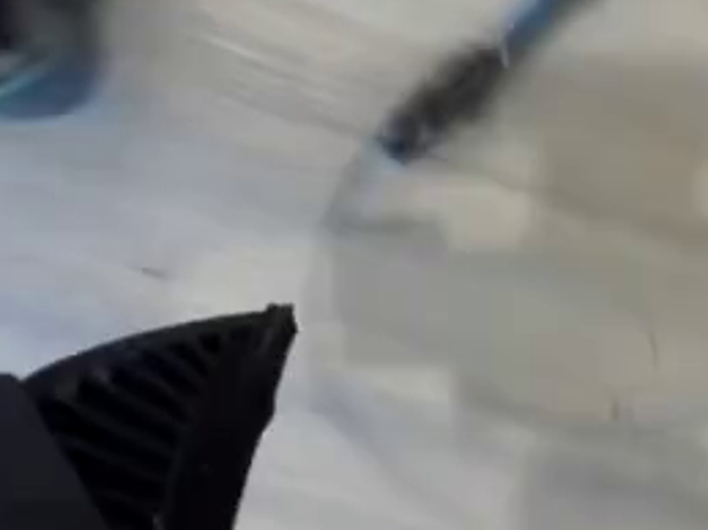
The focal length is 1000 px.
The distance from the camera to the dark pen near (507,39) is 38.0 centimetres.
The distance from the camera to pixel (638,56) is 38.1 centimetres.
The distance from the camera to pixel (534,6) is 37.6 centimetres.
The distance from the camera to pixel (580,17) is 38.1 centimetres.
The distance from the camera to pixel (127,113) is 40.3 centimetres.
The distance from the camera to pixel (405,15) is 38.7 centimetres.
